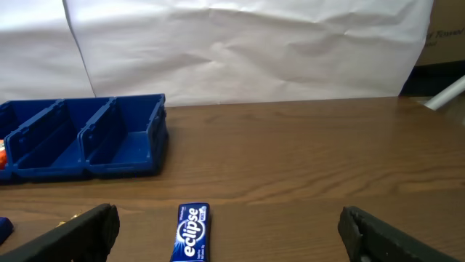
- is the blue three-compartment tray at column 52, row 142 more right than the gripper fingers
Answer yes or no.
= No.
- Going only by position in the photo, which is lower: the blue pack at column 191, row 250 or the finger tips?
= The blue pack at column 191, row 250.
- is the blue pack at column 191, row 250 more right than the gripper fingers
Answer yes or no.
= No.
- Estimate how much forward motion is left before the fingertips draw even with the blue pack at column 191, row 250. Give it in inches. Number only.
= 3.2
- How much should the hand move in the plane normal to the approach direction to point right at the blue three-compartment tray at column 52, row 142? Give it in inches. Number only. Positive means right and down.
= (-12.6, 5.4)
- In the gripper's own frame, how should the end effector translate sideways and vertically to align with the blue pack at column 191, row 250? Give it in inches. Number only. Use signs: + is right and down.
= (-1.7, 5.7)
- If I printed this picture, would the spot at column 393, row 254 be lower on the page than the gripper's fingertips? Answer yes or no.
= Yes.
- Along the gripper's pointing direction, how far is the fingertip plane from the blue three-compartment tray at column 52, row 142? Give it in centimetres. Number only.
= 28.0
